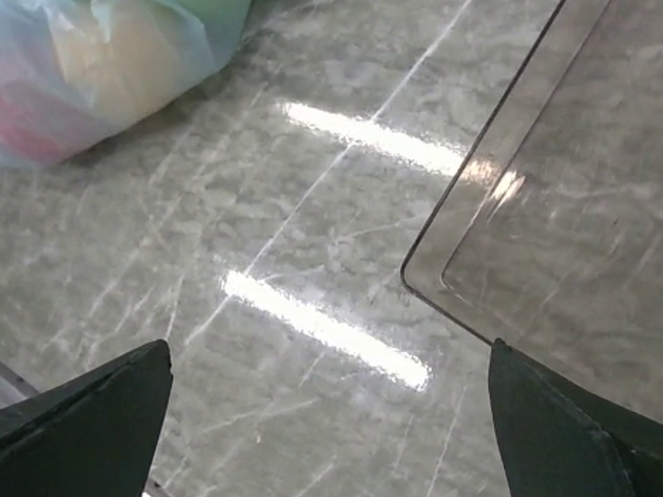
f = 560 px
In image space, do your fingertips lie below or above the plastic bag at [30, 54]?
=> The fingertips appear below the plastic bag at [30, 54] in the picture.
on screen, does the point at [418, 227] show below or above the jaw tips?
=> In the photo, the point at [418, 227] is above the jaw tips.
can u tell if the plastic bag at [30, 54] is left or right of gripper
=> The answer is left.
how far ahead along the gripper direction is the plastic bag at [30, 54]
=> That'd be 0.216 meters.
